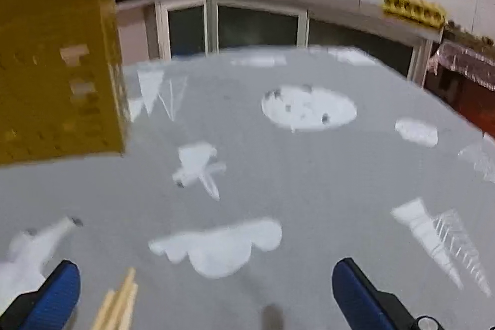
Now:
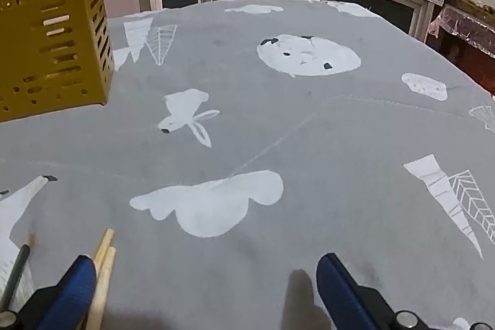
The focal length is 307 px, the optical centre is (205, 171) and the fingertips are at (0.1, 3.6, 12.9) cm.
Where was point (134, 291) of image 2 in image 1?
[154, 321]
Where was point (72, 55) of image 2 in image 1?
[94, 108]
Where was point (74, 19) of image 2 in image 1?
[96, 76]
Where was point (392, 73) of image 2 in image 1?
[386, 121]
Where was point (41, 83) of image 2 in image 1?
[63, 130]
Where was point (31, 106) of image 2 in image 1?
[54, 151]
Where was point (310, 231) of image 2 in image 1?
[304, 271]
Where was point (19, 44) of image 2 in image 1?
[43, 93]
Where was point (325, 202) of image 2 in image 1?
[319, 246]
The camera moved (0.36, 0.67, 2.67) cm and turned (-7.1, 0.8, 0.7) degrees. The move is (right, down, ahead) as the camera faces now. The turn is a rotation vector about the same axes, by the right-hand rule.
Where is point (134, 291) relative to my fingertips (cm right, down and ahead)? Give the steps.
In image 1: (154, 321)
Lens distortion: noticeable, but triangulation still works here
Without the rotation = (154, 321) rotated by (7.1, -0.8, -0.7) degrees = (154, 277)
Shift in x = 154 - 134 = 20 px
Pixels from centre = 154 - 205 = -51 px
Depth = (focal length × move right - pixels from centre × move ahead) / shift = (307 × 0.36 - (-51) × 2.67) / 20 = (110.52 - (-136.17)) / 20 = 246.69 / 20 = 12.3 cm
Right of the camera ≈ -3.1 cm
Down from the camera ≈ 5.2 cm
From the fingertips = (right, down, depth) - fingertips = (-3.1, 5.2, 12.3) - (0.1, 3.6, 12.9) = (-3.2, 1.6, -0.6) cm
Between the fingers? maybe
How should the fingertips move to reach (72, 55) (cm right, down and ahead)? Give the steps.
In image 1: (94, 108)
Lens distortion: too large to triangulate
Depth by eye ≈ 19.9 cm
Right of the camera ≈ -9.7 cm
Down from the camera ≈ -8.5 cm
From the fingertips = (right, down, depth) - fingertips = (-9.7, -8.5, 19.9) - (0.1, 3.6, 12.9) = (-9.8, -12.1, 7.0) cm
Between the fingers? no
